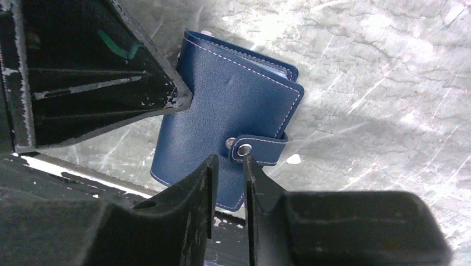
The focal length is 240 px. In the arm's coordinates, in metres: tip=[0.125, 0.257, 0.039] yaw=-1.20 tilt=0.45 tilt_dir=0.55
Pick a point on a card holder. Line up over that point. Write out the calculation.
Card holder: at (231, 124)
Going straight down, the gripper lands at: (231, 159)
Error right in the picture ~ -0.001 m
Error up in the picture ~ 0.020 m
Picture right, in the arm's axes = (cos(yaw), sin(yaw)) = (cos(-1.20), sin(-1.20)) = (0.362, -0.932)
Picture up, in the arm's axes = (-sin(yaw), cos(yaw)) = (0.932, 0.362)
Move = error right * picture right + error up * picture up = -0.001 * (0.362, -0.932) + 0.020 * (0.932, 0.362) = (0.018, 0.008) m
Target = tip + move = (0.125, 0.257) + (0.018, 0.008) = (0.143, 0.265) m
Length of the move = sqrt(0.018**2 + 0.008**2) = 0.01970 m
Lined up before moving (within 0.02 m)? 0.01970 < 0.02, so yes
